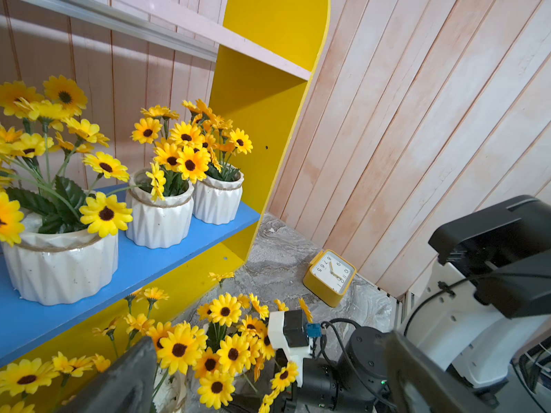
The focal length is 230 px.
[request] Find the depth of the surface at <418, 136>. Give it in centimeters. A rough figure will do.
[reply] Roughly 61 centimeters from the viewpoint.
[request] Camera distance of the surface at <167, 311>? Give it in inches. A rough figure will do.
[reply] Around 15 inches.
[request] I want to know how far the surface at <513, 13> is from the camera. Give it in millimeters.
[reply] Looks like 481 millimeters.
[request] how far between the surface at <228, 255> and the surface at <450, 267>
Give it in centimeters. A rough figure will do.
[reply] Approximately 42 centimeters.
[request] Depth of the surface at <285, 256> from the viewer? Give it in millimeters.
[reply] Approximately 636 millimeters.
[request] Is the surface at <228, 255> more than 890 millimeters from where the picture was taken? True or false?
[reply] false
